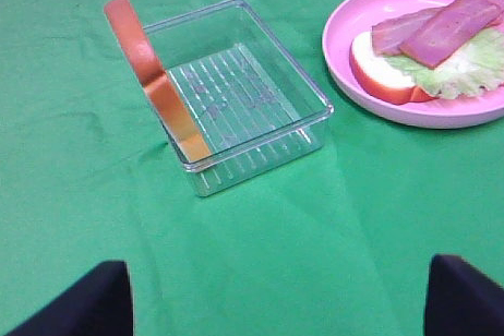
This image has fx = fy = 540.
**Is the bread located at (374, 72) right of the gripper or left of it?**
right

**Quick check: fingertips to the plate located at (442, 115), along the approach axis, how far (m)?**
0.335 meters

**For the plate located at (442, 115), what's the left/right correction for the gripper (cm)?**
14.5 centimeters right

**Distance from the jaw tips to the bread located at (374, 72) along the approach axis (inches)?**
15.5 inches

